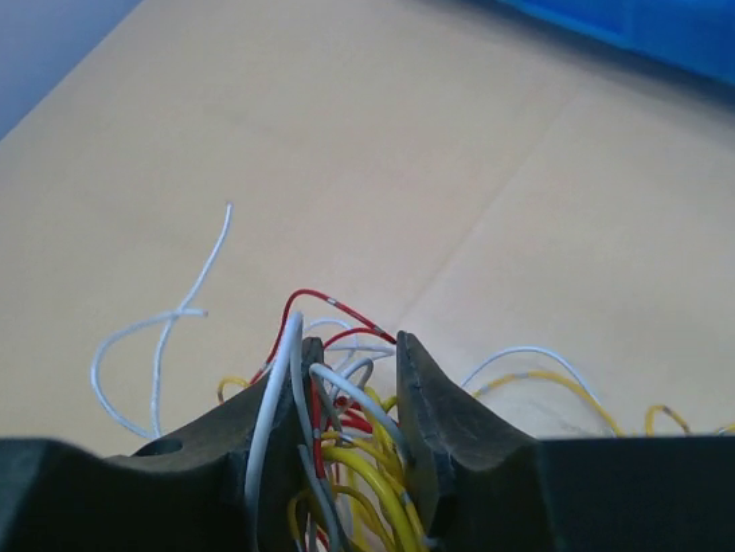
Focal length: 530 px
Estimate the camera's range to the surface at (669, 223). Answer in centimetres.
20.5 centimetres

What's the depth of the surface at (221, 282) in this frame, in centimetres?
29.4 centimetres

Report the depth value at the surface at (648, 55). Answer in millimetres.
240 millimetres

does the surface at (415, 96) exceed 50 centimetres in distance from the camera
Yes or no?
no

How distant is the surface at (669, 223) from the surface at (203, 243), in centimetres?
24.3 centimetres

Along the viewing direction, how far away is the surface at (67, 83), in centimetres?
53.3 centimetres

